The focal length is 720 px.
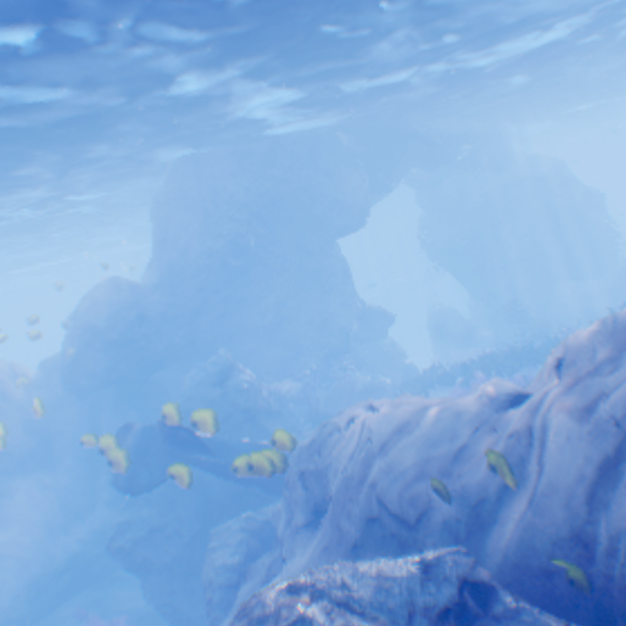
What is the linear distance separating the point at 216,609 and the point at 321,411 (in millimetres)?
11264

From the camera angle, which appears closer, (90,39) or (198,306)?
(90,39)

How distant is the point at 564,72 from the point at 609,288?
1261 centimetres

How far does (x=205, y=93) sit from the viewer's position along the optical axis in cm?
2064

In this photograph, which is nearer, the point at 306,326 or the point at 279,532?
the point at 279,532

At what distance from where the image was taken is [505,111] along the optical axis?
37585 millimetres

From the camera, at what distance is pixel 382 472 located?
36.2ft

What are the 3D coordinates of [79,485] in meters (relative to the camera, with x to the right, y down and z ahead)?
(-7.93, 5.71, 25.51)

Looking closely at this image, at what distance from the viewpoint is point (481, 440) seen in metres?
10.2

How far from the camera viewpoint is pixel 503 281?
1581 inches

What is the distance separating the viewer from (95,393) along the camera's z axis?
26.8 m

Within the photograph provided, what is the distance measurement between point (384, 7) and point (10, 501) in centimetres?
1908

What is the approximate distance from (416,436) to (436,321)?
31381mm

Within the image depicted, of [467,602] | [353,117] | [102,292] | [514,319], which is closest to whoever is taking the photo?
[467,602]

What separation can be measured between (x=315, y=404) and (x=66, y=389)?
30.9 feet

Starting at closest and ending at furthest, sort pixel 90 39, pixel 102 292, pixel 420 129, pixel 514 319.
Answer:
1. pixel 90 39
2. pixel 102 292
3. pixel 420 129
4. pixel 514 319

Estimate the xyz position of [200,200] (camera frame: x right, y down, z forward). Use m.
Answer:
(-4.44, -4.60, 28.30)

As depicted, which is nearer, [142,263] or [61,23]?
[61,23]

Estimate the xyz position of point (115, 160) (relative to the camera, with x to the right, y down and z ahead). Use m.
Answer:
(-7.34, -5.81, 26.47)

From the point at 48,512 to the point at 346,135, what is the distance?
64.6ft

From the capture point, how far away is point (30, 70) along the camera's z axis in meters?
15.7

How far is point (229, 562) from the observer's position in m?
15.7

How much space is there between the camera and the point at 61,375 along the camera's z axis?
26728 millimetres
